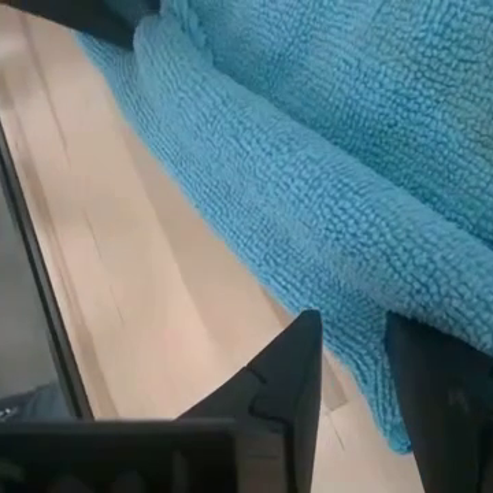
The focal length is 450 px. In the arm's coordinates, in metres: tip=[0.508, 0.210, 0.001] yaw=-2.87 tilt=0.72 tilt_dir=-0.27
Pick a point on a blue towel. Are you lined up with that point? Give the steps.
Blue towel: at (426, 151)
Going straight down, the gripper lands at: (364, 321)
Offset right in the image ≈ 0.012 m
Offset up in the image ≈ 0.043 m
Image right, in the arm's axes = (cos(yaw), sin(yaw)) = (cos(-2.87), sin(-2.87)) = (-0.963, -0.268)
Image up, in the arm's axes = (-sin(yaw), cos(yaw)) = (0.268, -0.963)
Move = offset right × image right + offset up × image up = 0.012 × (-0.963, -0.268) + 0.043 × (0.268, -0.963) = (0.000, -0.045) m
New position = tip + move = (0.508, 0.210) + (0.000, -0.045) = (0.508, 0.165) m
Length of the move = √(0.000² + (-0.045)²) = 0.045 m
Lined up (within 0.02 m)? 0.045 ≥ 0.02, so no
